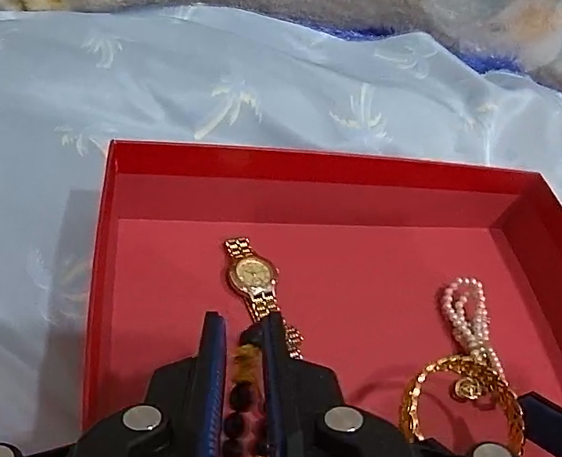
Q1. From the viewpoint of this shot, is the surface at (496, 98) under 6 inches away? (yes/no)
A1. No

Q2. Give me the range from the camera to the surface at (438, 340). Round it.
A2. 9 inches

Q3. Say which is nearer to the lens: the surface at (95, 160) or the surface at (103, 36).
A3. The surface at (95, 160)

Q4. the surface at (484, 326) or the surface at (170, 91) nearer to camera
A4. The surface at (484, 326)

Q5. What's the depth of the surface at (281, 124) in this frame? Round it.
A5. 11 inches

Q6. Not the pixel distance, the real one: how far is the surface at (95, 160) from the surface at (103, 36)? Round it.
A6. 5 inches

